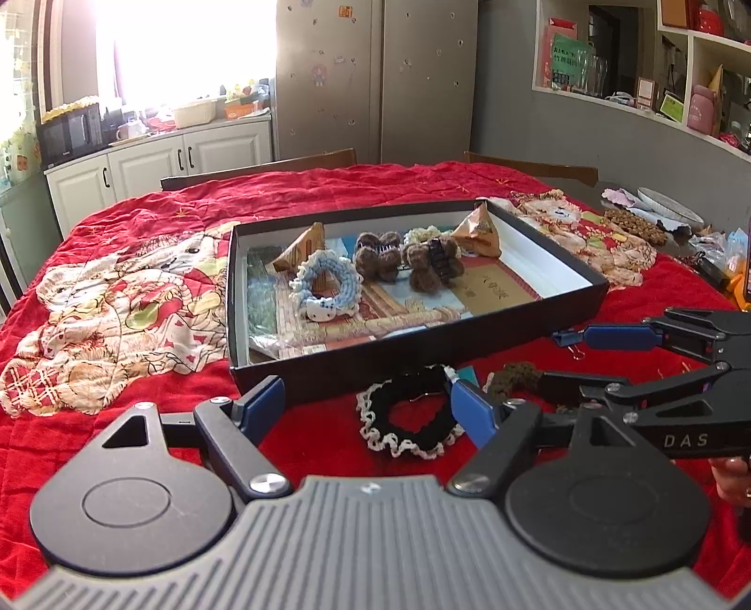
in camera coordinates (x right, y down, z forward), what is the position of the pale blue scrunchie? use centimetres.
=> [-3.8, 0.9, 26.7]
